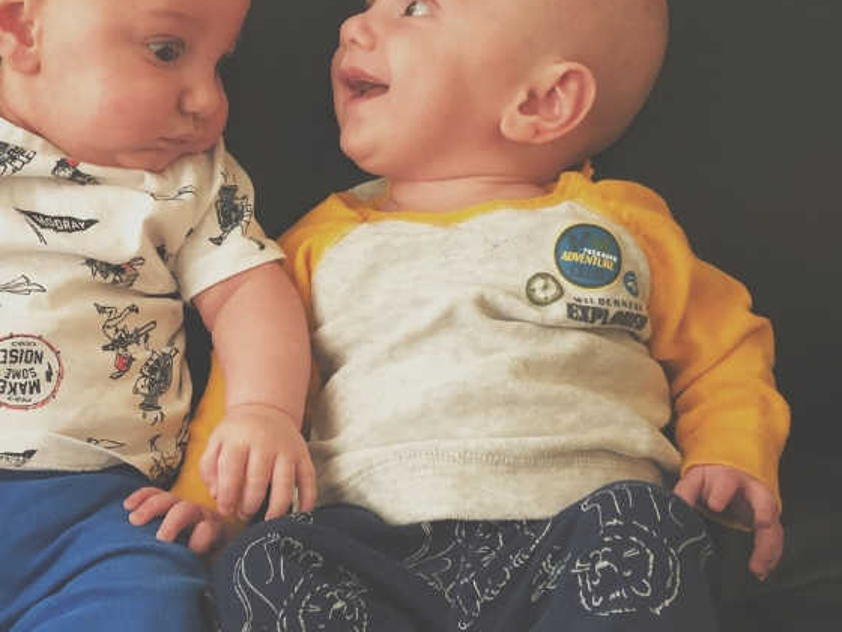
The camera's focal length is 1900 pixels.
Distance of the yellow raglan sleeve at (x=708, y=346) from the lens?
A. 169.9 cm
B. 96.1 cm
B
